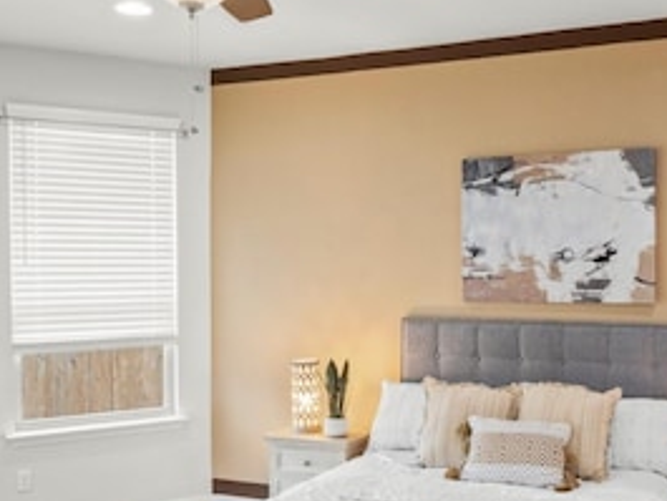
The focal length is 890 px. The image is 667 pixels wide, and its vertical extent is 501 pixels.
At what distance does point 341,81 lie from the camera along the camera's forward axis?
519 centimetres

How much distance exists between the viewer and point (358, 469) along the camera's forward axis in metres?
3.93

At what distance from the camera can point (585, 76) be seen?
4.45 meters

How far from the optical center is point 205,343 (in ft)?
18.1

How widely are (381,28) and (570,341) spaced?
1.82 m

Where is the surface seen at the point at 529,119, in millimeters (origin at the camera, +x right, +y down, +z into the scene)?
(1018, -669, 4586)

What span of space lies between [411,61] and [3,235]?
7.82 feet

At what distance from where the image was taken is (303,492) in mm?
3509

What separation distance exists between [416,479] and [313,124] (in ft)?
7.80

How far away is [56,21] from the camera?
184 inches

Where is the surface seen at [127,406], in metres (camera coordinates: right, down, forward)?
(-1.18, 0.93, 5.39)

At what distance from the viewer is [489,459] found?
365 cm

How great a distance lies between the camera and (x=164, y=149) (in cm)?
553

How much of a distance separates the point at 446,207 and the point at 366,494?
188 cm

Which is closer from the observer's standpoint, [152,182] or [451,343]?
[451,343]

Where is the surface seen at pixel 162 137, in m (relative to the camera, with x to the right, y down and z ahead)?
(-0.97, -0.65, 5.53)

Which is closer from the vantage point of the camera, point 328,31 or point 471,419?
point 471,419

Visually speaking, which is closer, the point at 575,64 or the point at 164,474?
the point at 575,64

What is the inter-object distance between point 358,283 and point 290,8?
5.02 ft

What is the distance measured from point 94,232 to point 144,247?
28cm

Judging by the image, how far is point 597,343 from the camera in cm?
424
